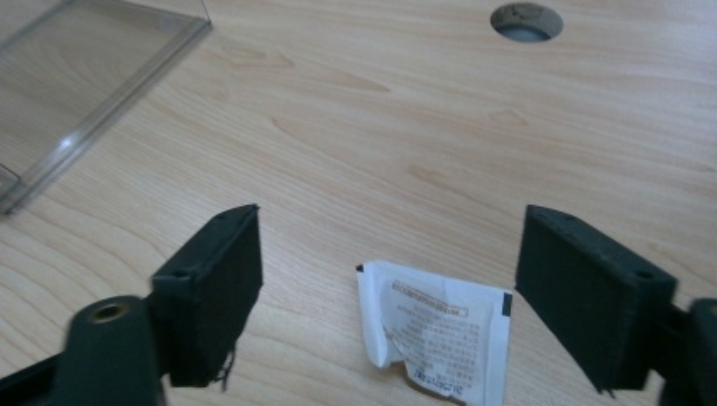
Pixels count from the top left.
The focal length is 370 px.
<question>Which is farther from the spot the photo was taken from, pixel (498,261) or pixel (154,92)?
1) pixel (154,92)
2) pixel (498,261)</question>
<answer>1</answer>
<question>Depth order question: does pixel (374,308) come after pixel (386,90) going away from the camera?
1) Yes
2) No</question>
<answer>2</answer>
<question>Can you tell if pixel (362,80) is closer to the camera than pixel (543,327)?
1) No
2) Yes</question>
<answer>1</answer>
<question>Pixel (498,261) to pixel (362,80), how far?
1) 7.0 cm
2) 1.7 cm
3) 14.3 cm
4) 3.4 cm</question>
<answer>3</answer>
